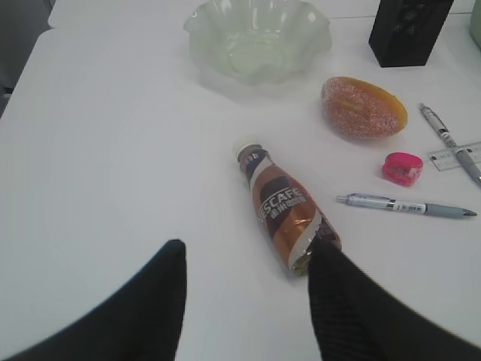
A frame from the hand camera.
I need to know whether the coffee at (282, 210) is less than 10 cm from the hand's fingertips.
(A) No
(B) Yes
(A)
